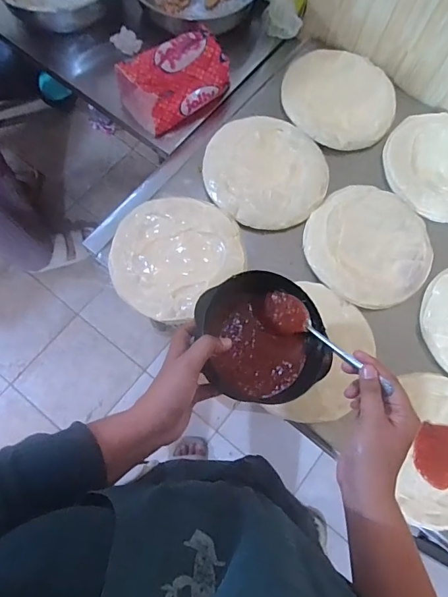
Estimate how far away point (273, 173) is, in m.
0.683
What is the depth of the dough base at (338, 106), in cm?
73.0
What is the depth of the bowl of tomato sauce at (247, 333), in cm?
46.0
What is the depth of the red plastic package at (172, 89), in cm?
72.8
